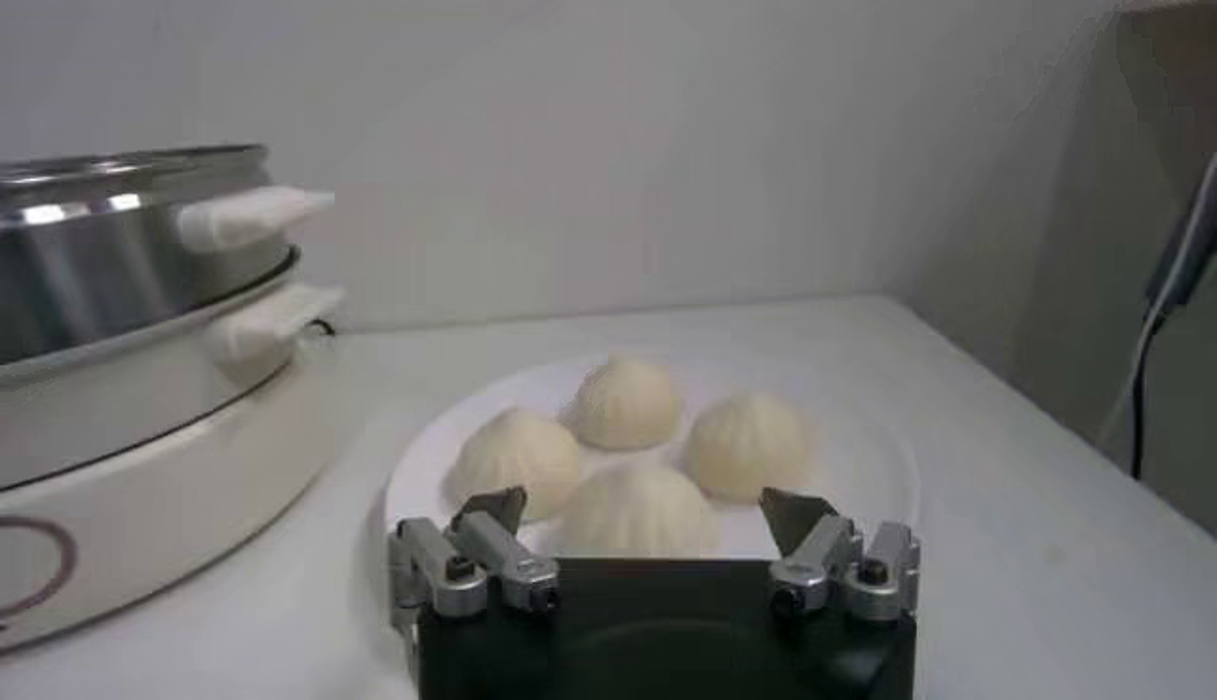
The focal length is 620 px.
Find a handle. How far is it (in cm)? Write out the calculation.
Position in the image: (255, 330)
Edge pixels: (265, 297), (288, 341)
Apparent span = √((288 − 265)² + (341 − 297)²) = 50 px
Real span ≈ 3.0 cm
Depth = focal length × real span ÷ apparent span = 620 × 3.0 ÷ 50 = 37.2 cm
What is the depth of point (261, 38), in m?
0.56
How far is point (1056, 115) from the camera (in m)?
0.59
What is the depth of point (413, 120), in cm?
58.9
